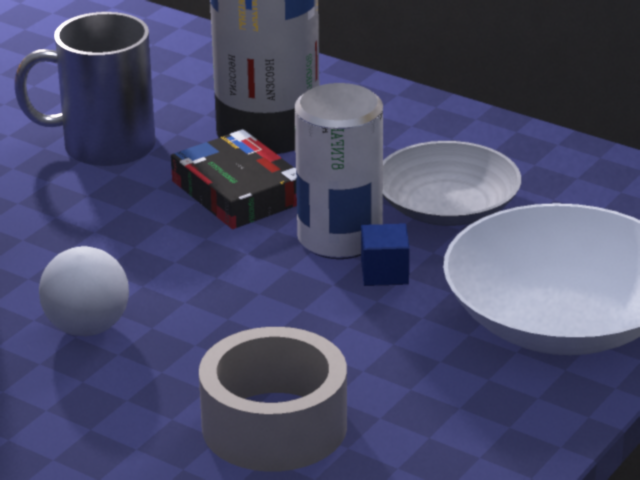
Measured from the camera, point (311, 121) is 1.58 m away.
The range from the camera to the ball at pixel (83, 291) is 1.51 m.
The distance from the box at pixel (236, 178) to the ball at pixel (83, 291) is 0.22 m.
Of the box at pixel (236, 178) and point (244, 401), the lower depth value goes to point (244, 401).
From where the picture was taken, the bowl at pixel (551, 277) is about 1.60 m away.
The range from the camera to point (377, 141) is 1.59 m.
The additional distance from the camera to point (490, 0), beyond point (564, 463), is 0.66 m.
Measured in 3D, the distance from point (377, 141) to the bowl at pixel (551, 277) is 0.17 m.
